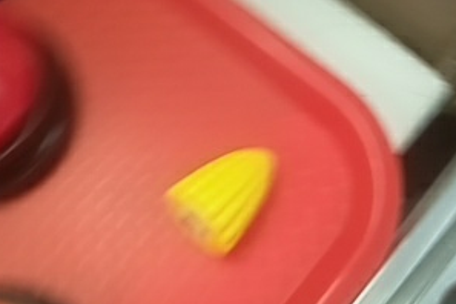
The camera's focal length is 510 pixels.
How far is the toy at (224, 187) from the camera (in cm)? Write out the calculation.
Real size ≈ 2.8 cm
Opposite edges: (203, 166), (255, 218)
Size in the image = sqrt((255 - 203)^2 + (218 - 166)^2) = 74 px
Distance from the camera = focal length * real size / size in the image = 510 * 2.8 / 74 = 19.3 cm
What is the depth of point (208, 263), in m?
0.206
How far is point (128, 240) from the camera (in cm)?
20.7
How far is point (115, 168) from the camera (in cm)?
21.6
